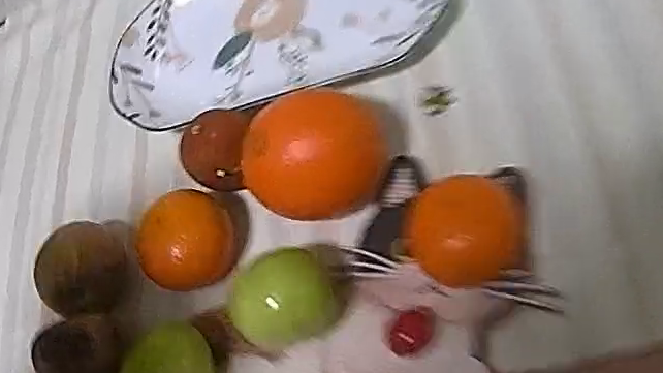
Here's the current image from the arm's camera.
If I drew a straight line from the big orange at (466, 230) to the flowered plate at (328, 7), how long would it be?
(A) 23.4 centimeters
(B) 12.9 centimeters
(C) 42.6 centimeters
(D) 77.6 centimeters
(A) 23.4 centimeters
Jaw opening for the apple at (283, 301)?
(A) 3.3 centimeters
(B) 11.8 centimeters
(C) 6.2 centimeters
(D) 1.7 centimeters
(C) 6.2 centimeters
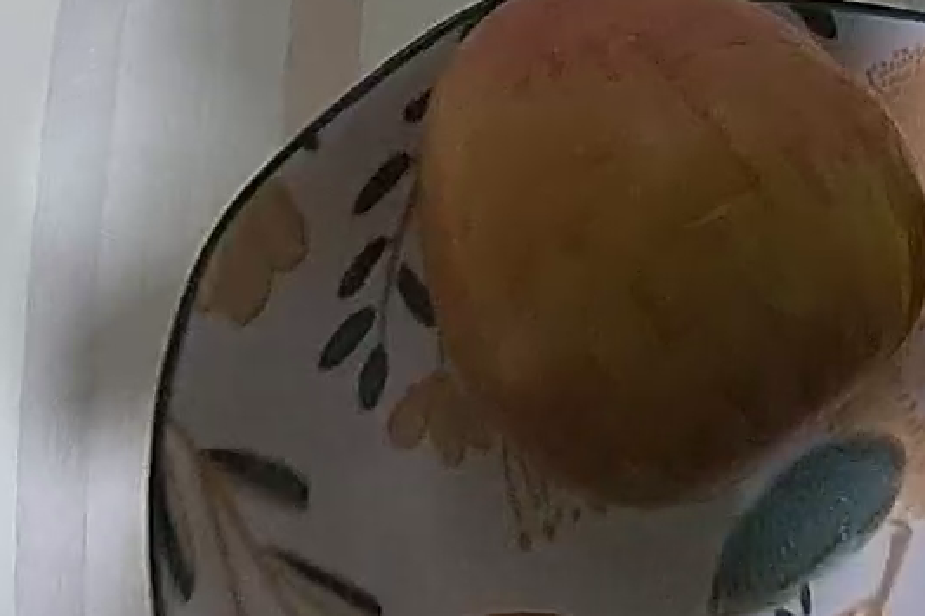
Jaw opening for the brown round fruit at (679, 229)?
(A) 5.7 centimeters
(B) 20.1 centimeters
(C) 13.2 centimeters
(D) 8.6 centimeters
(A) 5.7 centimeters
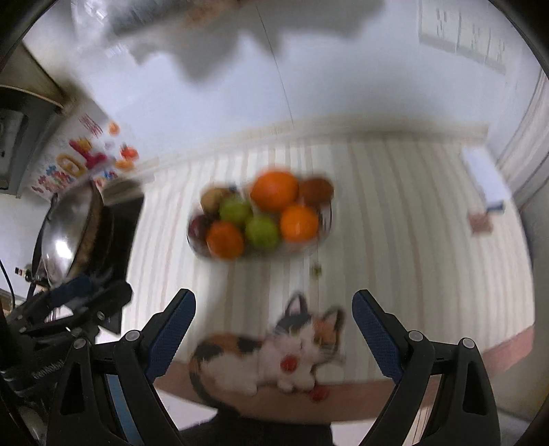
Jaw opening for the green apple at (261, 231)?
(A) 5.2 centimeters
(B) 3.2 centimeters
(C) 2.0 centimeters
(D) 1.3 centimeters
(A) 5.2 centimeters
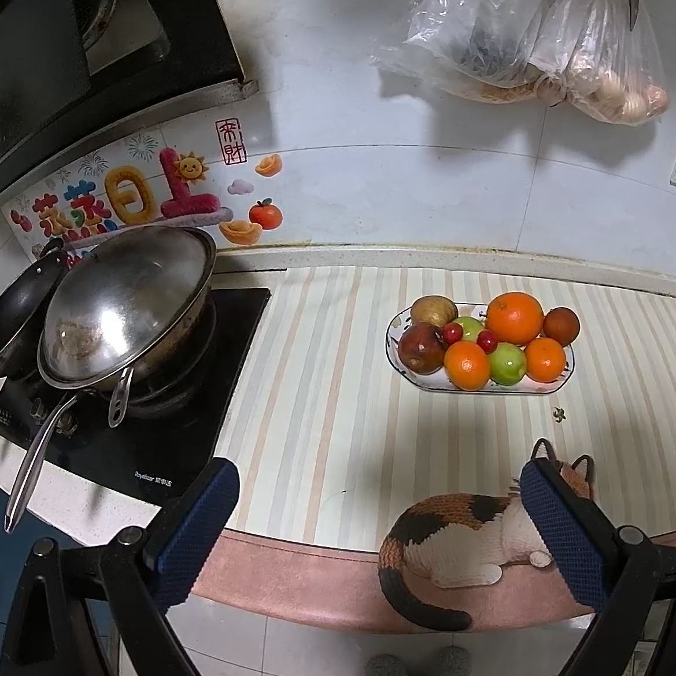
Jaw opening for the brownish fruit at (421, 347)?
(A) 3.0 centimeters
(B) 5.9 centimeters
(B) 5.9 centimeters
